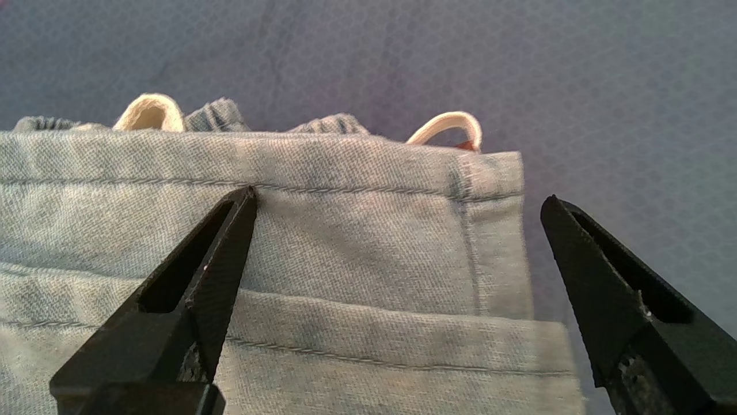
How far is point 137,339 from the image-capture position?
0.062m

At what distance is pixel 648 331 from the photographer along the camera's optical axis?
66 millimetres

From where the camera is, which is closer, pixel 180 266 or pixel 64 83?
pixel 180 266

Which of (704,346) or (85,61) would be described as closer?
(704,346)

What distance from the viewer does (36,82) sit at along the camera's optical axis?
0.195 meters

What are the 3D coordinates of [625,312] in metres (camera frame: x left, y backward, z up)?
(-0.049, -0.071, -0.020)

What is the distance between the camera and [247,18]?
17.6cm

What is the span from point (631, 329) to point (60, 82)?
261 millimetres

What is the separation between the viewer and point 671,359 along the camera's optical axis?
0.200ft

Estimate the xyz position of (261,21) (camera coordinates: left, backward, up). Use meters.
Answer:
(0.052, -0.174, 0.088)

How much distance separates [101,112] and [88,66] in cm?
2.9

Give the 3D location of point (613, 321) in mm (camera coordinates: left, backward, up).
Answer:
(-49, -74, -23)

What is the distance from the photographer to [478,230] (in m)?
0.113

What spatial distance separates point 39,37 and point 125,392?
0.777 feet

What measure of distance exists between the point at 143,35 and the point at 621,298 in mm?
227

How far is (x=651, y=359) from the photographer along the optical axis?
6.4 centimetres

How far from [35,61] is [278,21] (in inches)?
5.51

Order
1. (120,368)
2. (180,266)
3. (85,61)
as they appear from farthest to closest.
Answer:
1. (85,61)
2. (180,266)
3. (120,368)

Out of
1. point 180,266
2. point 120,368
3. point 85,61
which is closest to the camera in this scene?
point 120,368

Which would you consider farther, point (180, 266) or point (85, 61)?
point (85, 61)

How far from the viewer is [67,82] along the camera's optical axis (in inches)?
7.54

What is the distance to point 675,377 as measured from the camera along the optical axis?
2.37 inches
